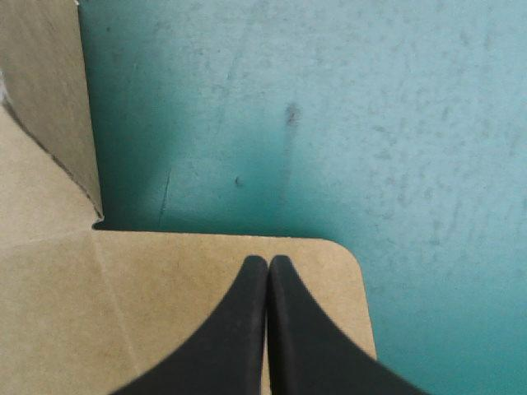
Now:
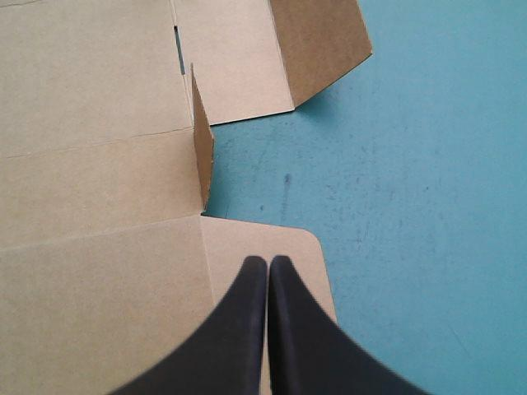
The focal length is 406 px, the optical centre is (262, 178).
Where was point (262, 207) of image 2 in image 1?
[238, 181]
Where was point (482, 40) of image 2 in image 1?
out of view
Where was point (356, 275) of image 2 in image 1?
[425, 308]
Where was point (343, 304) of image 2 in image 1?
[397, 360]
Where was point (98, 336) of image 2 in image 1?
out of view
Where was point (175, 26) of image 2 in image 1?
out of view
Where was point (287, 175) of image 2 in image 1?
[292, 106]
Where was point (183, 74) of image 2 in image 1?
out of view
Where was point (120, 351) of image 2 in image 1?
out of view
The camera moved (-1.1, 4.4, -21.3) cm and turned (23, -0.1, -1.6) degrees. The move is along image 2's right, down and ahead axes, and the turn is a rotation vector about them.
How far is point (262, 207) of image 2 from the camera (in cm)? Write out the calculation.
Match in image 1: (238, 181)
Lens distortion: small
Without the rotation = (238, 181) rotated by (-23, 0.1, 1.6) degrees = (234, 353)
Parallax in y = 353 − 207 = 146 px
Pixels from centre = 353 − 178 = 175 px
Depth = (focal length × move down − pixels from centre × move ahead) / parallax = (406 × 4.4 − 175 × (-21.3)) / 146 = (1786.4 − (-3727.5)) / 146 = 5513.9 / 146 = 37.8 cm
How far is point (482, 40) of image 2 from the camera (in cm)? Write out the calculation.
Match in image 1: out of view, so can't triangulate
Depth by eye ≈ 43.7 cm
